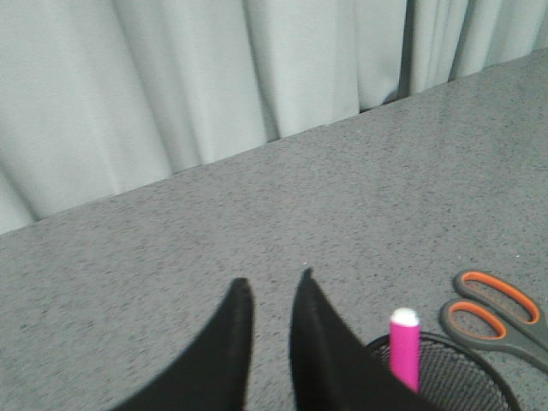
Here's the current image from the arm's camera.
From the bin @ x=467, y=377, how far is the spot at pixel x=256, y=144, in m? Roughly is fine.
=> 0.38 m
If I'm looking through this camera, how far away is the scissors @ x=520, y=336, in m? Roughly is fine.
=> 0.34 m
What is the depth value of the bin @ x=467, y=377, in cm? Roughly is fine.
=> 24 cm
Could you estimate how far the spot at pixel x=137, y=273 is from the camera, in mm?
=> 401 mm
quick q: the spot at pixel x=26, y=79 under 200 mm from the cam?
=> no
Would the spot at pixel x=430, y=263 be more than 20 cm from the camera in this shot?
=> yes
